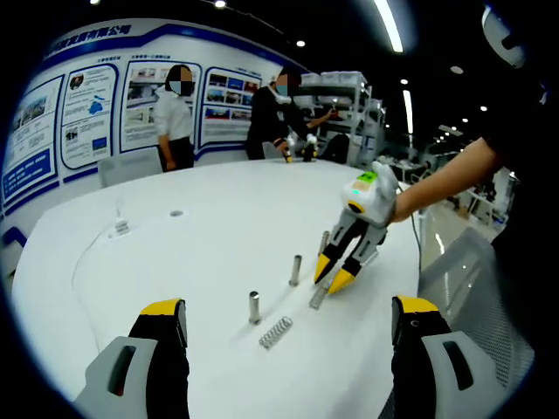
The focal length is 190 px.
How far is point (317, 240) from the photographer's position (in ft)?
1.40

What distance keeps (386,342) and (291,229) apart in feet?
1.11

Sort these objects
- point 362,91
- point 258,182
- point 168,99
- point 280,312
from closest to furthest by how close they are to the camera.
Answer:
1. point 280,312
2. point 258,182
3. point 168,99
4. point 362,91

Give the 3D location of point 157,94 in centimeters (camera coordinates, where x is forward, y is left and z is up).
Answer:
(131.3, 137.0, 127.9)

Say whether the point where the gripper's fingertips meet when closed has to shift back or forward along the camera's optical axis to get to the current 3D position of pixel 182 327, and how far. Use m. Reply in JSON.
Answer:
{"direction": "back", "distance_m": 0.041}

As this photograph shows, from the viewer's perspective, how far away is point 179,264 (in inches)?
11.52

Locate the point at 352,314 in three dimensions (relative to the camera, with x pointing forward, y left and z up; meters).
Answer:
(0.240, -0.102, -0.154)

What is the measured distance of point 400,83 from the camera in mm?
2769

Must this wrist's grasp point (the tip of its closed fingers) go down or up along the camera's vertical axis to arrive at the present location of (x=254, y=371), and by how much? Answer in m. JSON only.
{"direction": "down", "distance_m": 0.121}

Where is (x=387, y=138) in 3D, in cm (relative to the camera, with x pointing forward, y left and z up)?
(420.3, -277.7, 206.7)

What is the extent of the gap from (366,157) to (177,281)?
3743 mm

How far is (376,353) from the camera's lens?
0.568 ft

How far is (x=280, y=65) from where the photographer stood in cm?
241.7

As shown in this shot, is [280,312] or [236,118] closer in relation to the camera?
[280,312]

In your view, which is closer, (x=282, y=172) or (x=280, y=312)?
(x=280, y=312)

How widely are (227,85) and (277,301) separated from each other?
2.63m

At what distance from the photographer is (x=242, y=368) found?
0.15 meters

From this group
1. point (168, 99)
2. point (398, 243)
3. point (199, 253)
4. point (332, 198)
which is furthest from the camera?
point (168, 99)

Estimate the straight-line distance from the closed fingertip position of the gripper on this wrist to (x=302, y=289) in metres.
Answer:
0.18

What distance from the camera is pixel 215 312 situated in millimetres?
223

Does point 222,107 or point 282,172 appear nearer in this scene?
point 282,172

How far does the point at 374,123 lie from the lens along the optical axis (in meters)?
3.10

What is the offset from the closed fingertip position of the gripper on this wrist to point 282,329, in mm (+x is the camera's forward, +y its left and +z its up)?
(94, 8, -93)

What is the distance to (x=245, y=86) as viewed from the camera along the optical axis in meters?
2.17

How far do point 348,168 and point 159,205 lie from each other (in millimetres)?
1532

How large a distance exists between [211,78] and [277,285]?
2498 mm

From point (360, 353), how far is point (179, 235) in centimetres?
41.8
